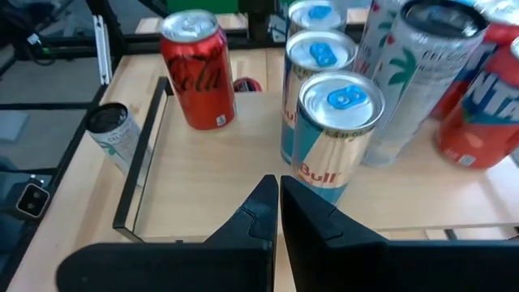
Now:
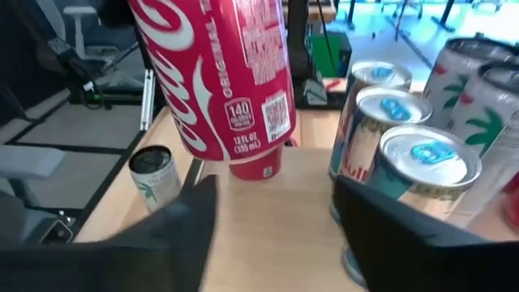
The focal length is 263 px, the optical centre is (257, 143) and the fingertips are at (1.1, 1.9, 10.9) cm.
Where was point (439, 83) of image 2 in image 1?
[375, 20]
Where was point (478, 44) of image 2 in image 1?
out of view
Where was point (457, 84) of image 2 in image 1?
[389, 22]
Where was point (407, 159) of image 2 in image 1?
[323, 106]
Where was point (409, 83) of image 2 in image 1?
[345, 23]
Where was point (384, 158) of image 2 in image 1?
[302, 107]
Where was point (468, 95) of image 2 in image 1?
[392, 35]
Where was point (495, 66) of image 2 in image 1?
[419, 3]
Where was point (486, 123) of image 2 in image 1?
[404, 63]
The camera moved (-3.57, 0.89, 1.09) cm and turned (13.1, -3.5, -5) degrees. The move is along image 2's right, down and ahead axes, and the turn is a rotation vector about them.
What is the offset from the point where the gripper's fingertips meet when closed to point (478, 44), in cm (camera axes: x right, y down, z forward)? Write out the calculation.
In image 1: out of view, so can't triangulate
Estimated depth: about 22.0 cm
Right of the camera: about 18.7 cm
Down from the camera: about -8.5 cm
From the fingertips = (right, down, depth) - fingertips = (18.7, -8.5, 22.0) - (1.1, 1.9, 10.9) = (17.6, -10.4, 11.1) cm
Between the fingers? no
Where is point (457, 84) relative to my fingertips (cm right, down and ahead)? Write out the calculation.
In image 1: (389, 22)
Lens distortion: small
Corrected for the turn = (389, 22) rotated by (-13.1, 3.5, 5) degrees = (407, 98)
Shift in x = 407 - 457 = -50 px
Pixels from centre = 407 - 257 = 150 px
Depth = (focal length * move right - pixels from centre * move ahead) / shift = (263 * (-3.57) - 150 * 1.09) / (-50) = (-938.91 - 163.5) / (-50) = -1102.41 / (-50) = 22.0 cm
Right of the camera: about 17.0 cm
Down from the camera: about -5.0 cm
From the fingertips = (right, down, depth) - fingertips = (17.0, -5.0, 22.0) - (1.1, 1.9, 10.9) = (15.9, -6.9, 11.1) cm
Between the fingers? no
